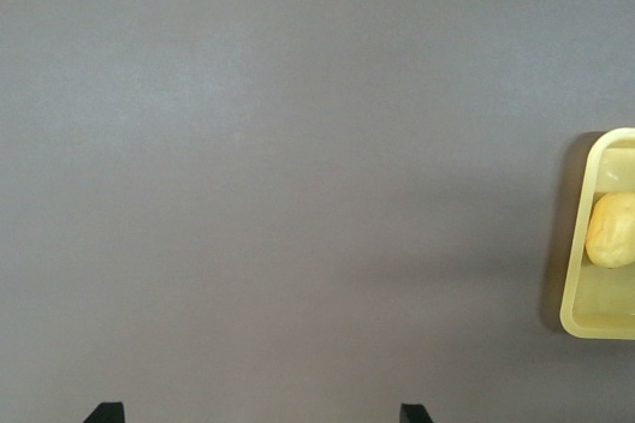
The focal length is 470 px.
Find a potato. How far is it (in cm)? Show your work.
Location: (621, 222)
Endpoints: (607, 267), (630, 192)
Apparent size = sqrt((630 - 607)**2 + (267 - 192)**2) = 78 px
True size ~ 8.9 cm
Distance = focal length * true size / apparent size = 470 * 8.9 / 78 = 53.6 cm
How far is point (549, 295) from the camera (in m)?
0.597
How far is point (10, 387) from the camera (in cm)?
68.8
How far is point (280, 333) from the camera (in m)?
0.635
